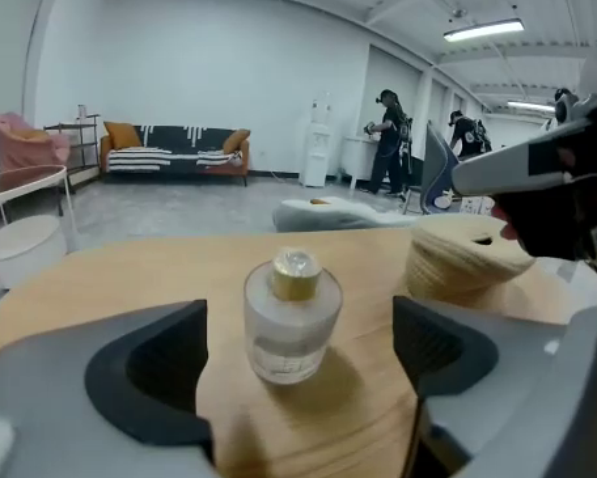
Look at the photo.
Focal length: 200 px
Of the jar at 291,317 and the point at 180,290, the one sitting further away is the point at 180,290.
The point at 295,49 sits 2.09 metres from the camera.
The distance of the jar at 291,317 from the point at 301,75 is about 3.32 metres.
Of the point at 398,33 and the point at 214,232, the more remote from the camera is the point at 398,33.
The vector from the point at 413,114 to the point at 398,33 has a length of 1.70 metres.
Relative to the camera, the point at 279,100 sits at a depth of 2.44 metres.
Between the point at 301,75 and the point at 413,114, the one closer to the camera is the point at 301,75.
